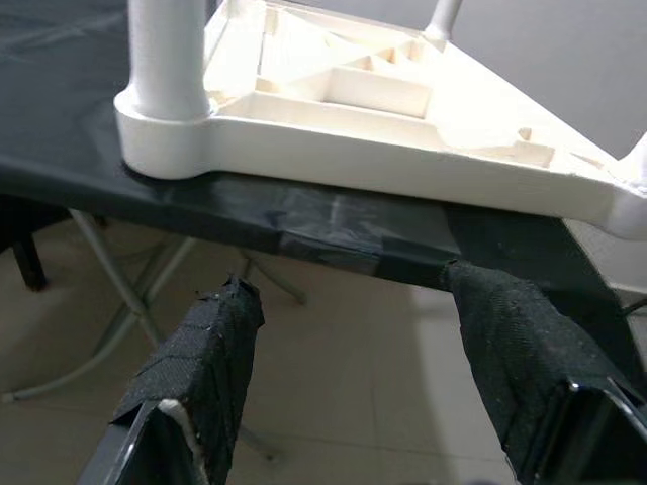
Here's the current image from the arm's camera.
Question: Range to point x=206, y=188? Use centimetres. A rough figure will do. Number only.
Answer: 27

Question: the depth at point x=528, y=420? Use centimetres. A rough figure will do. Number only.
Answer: 7

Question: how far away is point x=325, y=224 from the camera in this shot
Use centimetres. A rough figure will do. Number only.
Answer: 27

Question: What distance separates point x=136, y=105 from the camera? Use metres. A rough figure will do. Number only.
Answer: 0.24

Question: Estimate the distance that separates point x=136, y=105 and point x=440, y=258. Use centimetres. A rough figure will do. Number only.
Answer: 20

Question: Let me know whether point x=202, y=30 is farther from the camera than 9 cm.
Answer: Yes.

